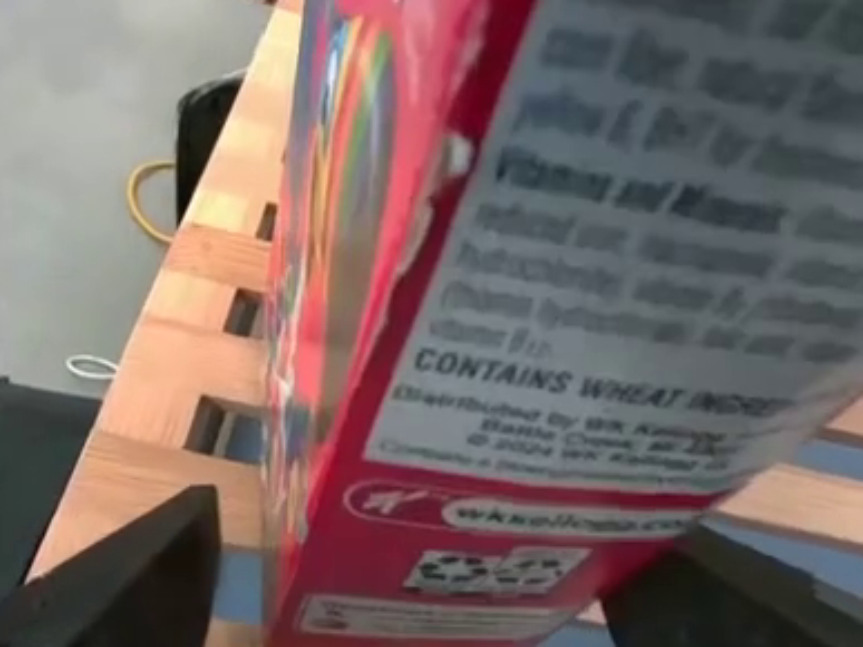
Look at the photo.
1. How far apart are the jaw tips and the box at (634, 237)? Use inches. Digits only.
2.8
